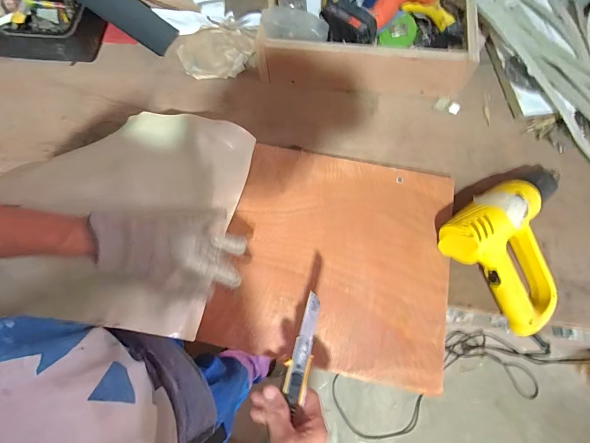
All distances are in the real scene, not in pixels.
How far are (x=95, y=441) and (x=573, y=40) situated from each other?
0.942m

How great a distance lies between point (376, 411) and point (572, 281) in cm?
85.9

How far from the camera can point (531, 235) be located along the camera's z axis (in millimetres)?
483

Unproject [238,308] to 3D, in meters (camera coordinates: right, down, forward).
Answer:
(-0.090, 0.140, 0.496)

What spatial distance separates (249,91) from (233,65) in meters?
0.072

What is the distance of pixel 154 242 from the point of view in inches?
15.05

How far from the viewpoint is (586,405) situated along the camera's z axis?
1.070m

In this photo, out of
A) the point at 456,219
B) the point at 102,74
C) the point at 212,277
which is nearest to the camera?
the point at 212,277

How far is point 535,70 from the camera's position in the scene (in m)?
0.595

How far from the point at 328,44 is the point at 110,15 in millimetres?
502

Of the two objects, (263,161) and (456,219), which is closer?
(456,219)

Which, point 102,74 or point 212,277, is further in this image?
point 102,74

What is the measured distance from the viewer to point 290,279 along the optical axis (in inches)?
20.09

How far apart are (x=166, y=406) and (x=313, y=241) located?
320 mm

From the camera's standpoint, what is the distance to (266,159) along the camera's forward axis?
58.4 centimetres

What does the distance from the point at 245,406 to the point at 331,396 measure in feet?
1.027

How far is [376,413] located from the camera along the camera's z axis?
1.107 m

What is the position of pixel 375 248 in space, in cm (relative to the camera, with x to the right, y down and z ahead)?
(13.5, 4.6, 51.8)

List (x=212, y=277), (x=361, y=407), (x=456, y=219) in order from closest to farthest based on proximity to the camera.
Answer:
(x=212, y=277) → (x=456, y=219) → (x=361, y=407)

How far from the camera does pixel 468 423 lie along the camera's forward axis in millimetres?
1036

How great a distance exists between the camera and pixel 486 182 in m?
0.556

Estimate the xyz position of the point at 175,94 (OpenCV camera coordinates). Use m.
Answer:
(-0.260, -0.278, 0.673)
